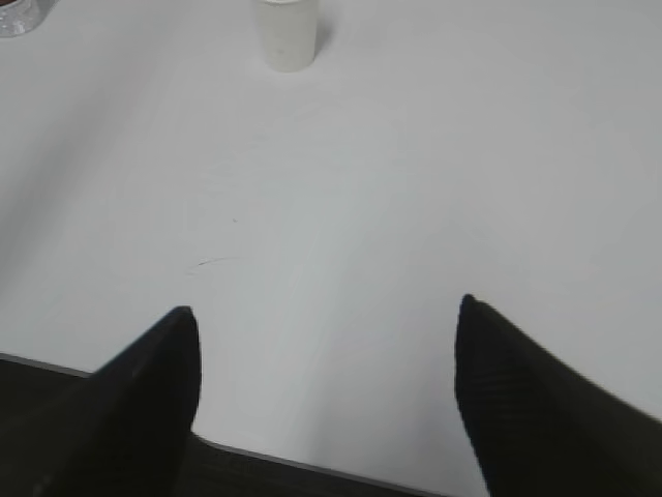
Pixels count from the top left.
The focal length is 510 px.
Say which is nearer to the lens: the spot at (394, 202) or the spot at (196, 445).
The spot at (196, 445)
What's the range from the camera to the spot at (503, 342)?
0.099 metres
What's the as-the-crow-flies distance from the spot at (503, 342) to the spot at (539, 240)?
0.331 metres
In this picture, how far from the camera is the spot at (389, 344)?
0.352 metres
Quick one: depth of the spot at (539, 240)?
0.403 metres
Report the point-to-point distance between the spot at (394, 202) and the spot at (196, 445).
0.234 metres
